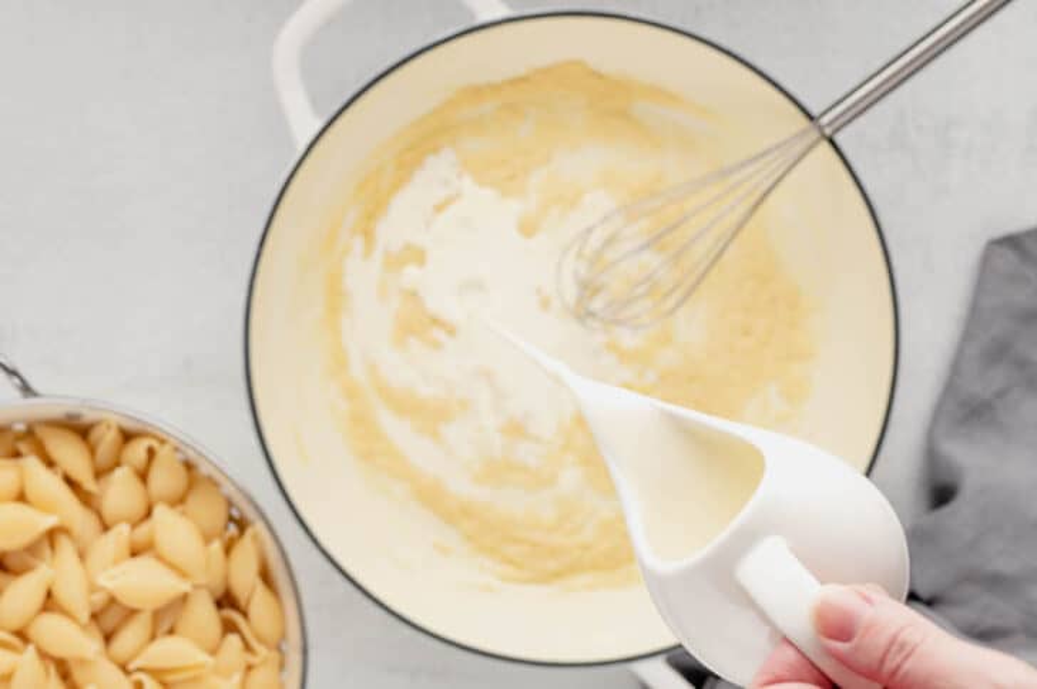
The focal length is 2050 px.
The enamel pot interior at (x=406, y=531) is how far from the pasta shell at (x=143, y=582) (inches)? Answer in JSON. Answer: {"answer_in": 5.1}
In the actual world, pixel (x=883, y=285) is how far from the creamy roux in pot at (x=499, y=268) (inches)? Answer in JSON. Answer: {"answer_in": 6.1}
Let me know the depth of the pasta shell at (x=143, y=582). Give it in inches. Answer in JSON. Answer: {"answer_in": 30.4}
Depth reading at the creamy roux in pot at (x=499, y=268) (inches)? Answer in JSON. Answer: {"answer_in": 32.9}
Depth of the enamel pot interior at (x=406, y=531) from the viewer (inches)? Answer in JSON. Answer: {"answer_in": 33.9}
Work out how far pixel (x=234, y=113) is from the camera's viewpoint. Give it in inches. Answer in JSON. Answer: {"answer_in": 33.1}
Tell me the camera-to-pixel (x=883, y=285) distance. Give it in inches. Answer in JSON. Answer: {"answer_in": 31.8}
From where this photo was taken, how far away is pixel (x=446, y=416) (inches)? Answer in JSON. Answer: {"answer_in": 33.4}
